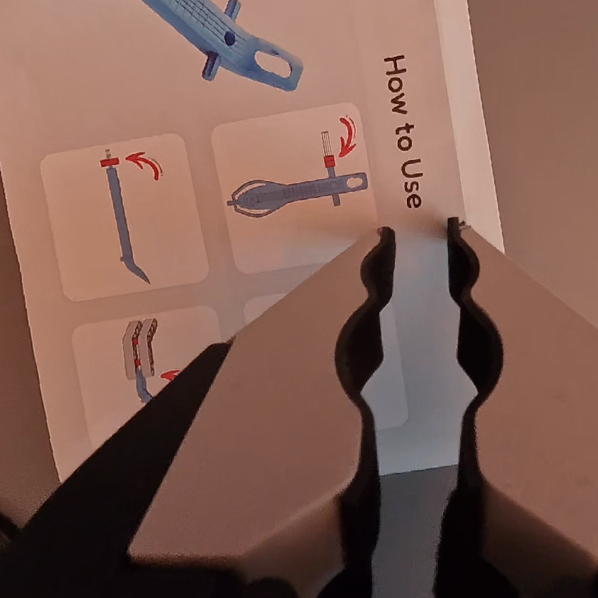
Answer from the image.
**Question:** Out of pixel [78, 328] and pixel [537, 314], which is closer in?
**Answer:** pixel [537, 314]

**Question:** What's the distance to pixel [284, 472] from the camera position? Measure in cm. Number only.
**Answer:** 7.5

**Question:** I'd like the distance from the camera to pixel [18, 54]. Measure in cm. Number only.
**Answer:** 17.7

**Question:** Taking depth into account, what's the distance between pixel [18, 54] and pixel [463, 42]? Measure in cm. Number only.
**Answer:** 12.2

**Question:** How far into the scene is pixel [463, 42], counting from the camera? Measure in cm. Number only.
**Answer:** 14.6

